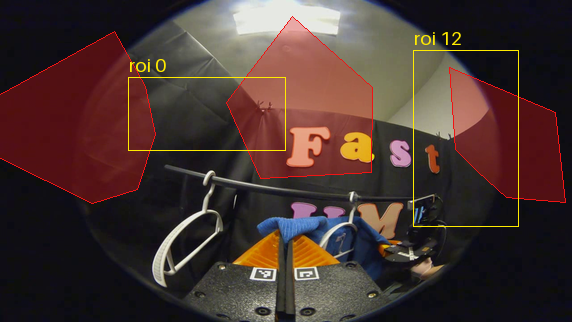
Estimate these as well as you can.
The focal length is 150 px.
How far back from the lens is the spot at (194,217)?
The spot at (194,217) lies at roughly 180 millimetres from the camera.
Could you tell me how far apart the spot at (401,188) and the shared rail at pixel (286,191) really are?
The shared rail at pixel (286,191) lies at a distance from the spot at (401,188) of about 810 millimetres.
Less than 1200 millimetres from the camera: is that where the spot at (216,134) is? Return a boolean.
true
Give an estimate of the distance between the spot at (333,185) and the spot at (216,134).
The straight-line distance between the spot at (333,185) and the spot at (216,134) is 696 millimetres.
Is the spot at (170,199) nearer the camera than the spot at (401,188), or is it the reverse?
Comparing the spot at (170,199) with the spot at (401,188), the nearer to the camera is the spot at (170,199).
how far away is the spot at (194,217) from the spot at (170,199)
Between the spot at (170,199) and the spot at (194,217), the distance is 372 millimetres.
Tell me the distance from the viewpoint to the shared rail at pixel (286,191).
The camera is separated from the shared rail at pixel (286,191) by 270 millimetres.
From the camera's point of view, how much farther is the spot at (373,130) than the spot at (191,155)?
How much farther the spot at (373,130) is than the spot at (191,155) from the camera: 325 millimetres.
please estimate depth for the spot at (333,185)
Relative to the camera, the spot at (333,185) sits at a depth of 780 millimetres.
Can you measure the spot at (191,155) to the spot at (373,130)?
Going straight from the spot at (191,155) to the spot at (373,130) covers 1058 millimetres.
